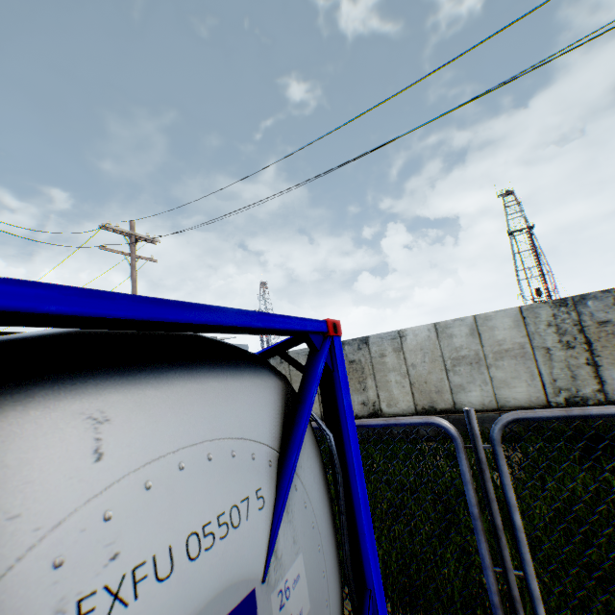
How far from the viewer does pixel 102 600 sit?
86 centimetres

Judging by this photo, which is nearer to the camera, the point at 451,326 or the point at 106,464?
the point at 106,464

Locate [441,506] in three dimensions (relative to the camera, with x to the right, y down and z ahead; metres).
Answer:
(2.18, 3.25, 5.01)

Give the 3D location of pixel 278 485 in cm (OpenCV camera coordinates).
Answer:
(-15, 91, 157)

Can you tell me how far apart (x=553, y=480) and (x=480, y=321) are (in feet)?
28.4

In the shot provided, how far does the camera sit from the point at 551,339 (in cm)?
873

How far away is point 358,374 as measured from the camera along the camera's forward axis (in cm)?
1156

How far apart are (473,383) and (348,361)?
425cm

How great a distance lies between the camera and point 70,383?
1.04 meters

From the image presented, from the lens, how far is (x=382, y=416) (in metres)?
11.0

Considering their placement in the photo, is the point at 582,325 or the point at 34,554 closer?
the point at 34,554

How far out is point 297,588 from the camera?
1.47m

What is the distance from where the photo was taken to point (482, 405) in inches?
371

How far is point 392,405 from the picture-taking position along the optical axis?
35.5ft

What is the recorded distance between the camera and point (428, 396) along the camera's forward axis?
404 inches

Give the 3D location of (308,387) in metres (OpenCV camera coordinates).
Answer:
(0.01, 0.53, 2.02)

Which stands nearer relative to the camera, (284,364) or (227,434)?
(227,434)

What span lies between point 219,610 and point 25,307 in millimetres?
1207

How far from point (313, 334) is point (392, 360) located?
369 inches

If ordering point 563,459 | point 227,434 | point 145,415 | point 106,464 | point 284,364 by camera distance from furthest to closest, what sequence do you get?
1. point 284,364
2. point 563,459
3. point 227,434
4. point 145,415
5. point 106,464

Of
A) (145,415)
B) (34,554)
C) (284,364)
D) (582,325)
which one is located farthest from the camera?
(284,364)

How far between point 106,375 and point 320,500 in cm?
157

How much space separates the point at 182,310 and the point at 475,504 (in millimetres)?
2327
